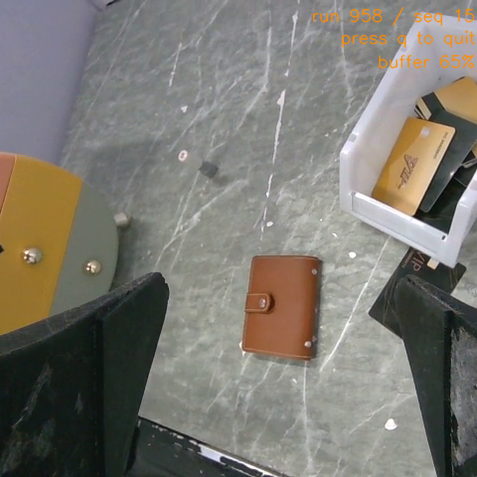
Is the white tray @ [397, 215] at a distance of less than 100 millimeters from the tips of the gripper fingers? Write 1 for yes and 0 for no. 0
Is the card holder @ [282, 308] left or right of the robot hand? left
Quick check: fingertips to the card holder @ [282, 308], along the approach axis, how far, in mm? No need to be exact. around 117 millimeters
